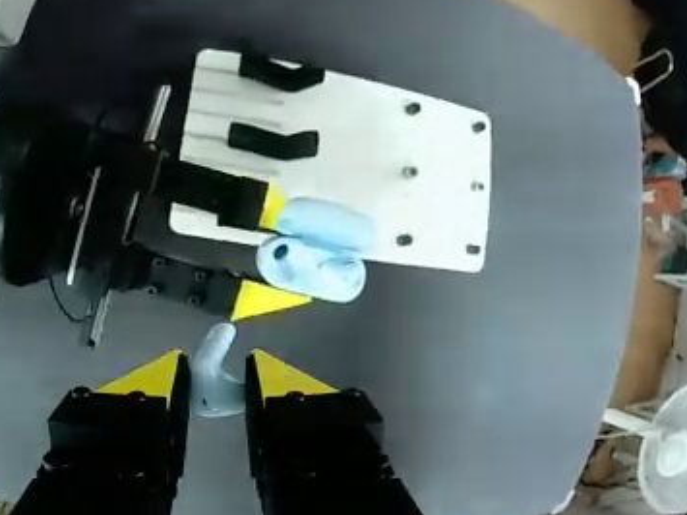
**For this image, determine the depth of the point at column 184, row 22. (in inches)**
11.8 inches

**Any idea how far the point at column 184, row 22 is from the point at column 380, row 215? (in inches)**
9.7 inches

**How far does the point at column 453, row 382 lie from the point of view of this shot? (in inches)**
16.0 inches

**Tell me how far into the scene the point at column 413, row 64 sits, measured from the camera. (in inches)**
14.8 inches

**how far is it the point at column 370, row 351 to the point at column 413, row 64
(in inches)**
10.9 inches

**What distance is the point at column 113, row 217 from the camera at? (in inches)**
6.3 inches

